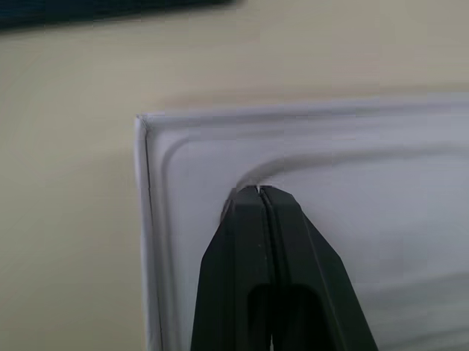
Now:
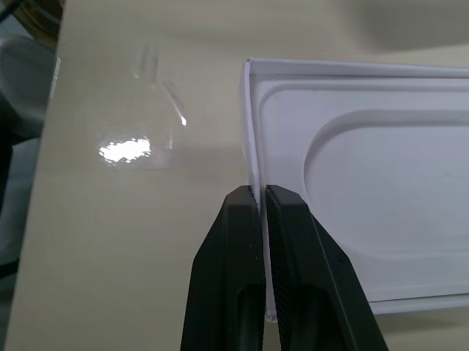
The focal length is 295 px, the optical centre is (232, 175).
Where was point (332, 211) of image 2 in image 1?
out of view
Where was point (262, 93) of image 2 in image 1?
moved
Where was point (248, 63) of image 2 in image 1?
moved
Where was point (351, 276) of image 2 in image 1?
on the gripper
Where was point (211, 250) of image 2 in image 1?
on the gripper
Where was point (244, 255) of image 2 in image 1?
on the gripper
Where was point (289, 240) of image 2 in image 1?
on the gripper
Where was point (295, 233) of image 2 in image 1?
on the gripper
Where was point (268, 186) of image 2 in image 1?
on the gripper
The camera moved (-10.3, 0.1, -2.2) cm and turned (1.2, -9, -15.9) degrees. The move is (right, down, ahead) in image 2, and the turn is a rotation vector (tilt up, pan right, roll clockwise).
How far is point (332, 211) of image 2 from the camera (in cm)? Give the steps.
Same point in image 1: out of view, so can't triangulate
Depth ~ 10.8 cm
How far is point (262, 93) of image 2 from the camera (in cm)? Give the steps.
Same point in image 1: it moved, so can't triangulate
Depth ~ 11.7 cm
